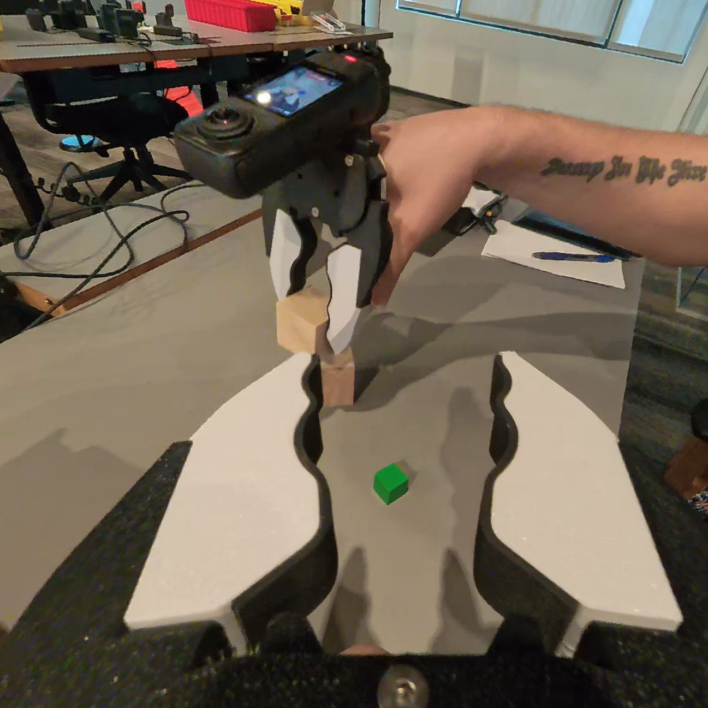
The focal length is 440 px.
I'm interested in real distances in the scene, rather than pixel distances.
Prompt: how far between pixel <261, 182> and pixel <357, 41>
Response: The Euclidean distance from pixel <261, 182> to pixel <357, 41> measures 311.6 centimeters.

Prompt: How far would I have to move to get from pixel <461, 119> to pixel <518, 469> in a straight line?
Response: Pixel <461, 119> and pixel <518, 469> are 27.9 centimeters apart.

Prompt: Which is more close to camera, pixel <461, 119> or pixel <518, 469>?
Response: Weighing pixel <461, 119> against pixel <518, 469> for camera distance, the nearer is pixel <518, 469>.

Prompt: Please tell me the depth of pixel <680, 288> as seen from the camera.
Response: Pixel <680, 288> sits 223.5 centimeters from the camera.

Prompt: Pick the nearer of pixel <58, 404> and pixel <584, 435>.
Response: Between pixel <58, 404> and pixel <584, 435>, the lens is nearest to pixel <584, 435>.

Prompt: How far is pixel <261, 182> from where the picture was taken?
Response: The estimated depth of pixel <261, 182> from the camera is 22.4 centimeters.

